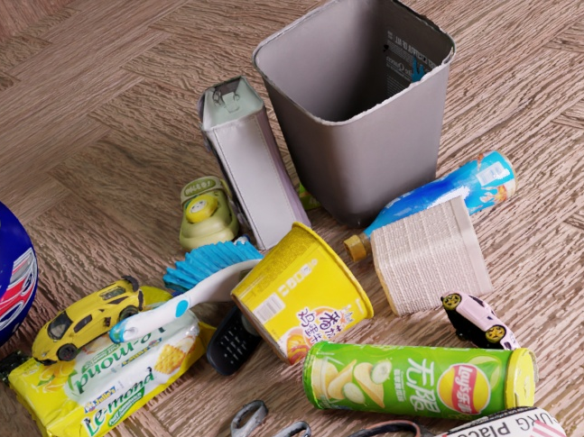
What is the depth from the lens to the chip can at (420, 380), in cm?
80.1
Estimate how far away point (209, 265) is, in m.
1.133
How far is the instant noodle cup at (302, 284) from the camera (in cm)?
92.5
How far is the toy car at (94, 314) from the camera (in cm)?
100.3
